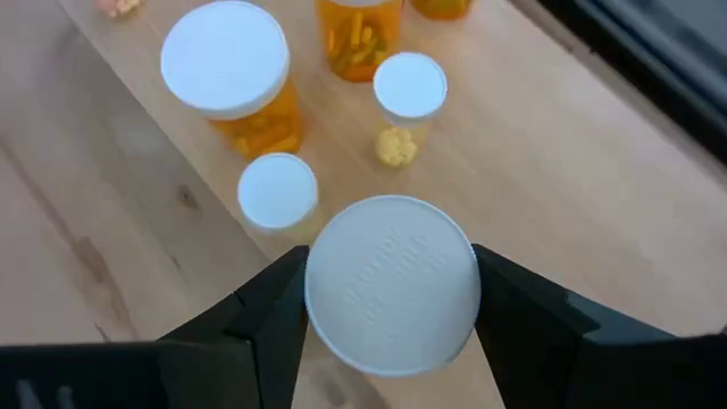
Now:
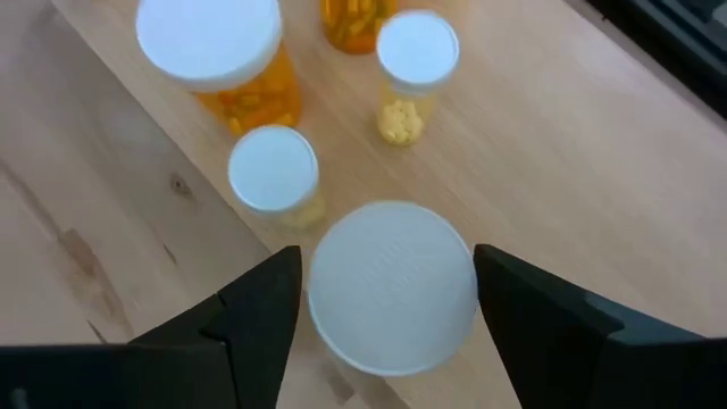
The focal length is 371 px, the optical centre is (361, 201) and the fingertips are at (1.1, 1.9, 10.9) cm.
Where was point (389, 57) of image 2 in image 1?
[383, 93]
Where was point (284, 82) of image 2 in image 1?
[289, 108]
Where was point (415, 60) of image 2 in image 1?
[408, 96]
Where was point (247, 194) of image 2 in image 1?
[253, 214]
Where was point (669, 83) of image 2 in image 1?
[649, 112]
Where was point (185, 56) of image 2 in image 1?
[202, 89]
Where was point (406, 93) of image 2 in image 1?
[399, 125]
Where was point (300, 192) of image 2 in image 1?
[301, 213]
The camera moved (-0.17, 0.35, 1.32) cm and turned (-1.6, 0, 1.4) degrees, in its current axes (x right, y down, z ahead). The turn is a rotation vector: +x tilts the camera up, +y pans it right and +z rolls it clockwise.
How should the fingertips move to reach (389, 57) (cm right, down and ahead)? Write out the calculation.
Match in image 1: (383, 93)
Lens distortion: small
Without the rotation = (383, 93) rotated by (1.6, 0, -1.4) degrees = (380, 81)
Shift in y = 81 - 57 = 24 px
Pixels from centre = 81 - 201 = -120 px
Depth = (focal length * move down - pixels from centre * move ahead) / shift = (371 * 0.35 - (-120) * 1.32) / 24 = (129.85 - (-158.4)) / 24 = 288.25 / 24 = 12.0 cm
Right of the camera = (x - centre x) * depth / focal length = (389 - 361) * 12.0 / 371 = 0.9 cm
Down from the camera = (y - centre y) * depth / focal length = (57 - 201) * 12.0 / 371 = -4.7 cm
Offset = (right, down, depth) - fingertips = (0.9, -4.7, 12.0) - (1.1, 1.9, 10.9) = (-0.2, -6.6, 1.1) cm
Between the fingers? no
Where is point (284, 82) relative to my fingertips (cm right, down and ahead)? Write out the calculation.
Match in image 1: (289, 108)
Lens distortion: small
Without the rotation = (289, 108) rotated by (1.6, 0, -1.4) degrees = (286, 99)
Shift in y = 99 - 82 = 17 px
Pixels from centre = 99 - 201 = -102 px
Depth = (focal length * move down - pixels from centre * move ahead) / shift = (371 * 0.35 - (-102) * 1.32) / 17 = (129.85 - (-134.64)) / 17 = 264.49 / 17 = 15.6 cm
Right of the camera = (x - centre x) * depth / focal length = (284 - 361) * 15.6 / 371 = -3.2 cm
Down from the camera = (y - centre y) * depth / focal length = (82 - 201) * 15.6 / 371 = -5.0 cm
Offset = (right, down, depth) - fingertips = (-3.2, -5.0, 15.6) - (1.1, 1.9, 10.9) = (-4.3, -6.9, 4.7) cm
Between the fingers? no
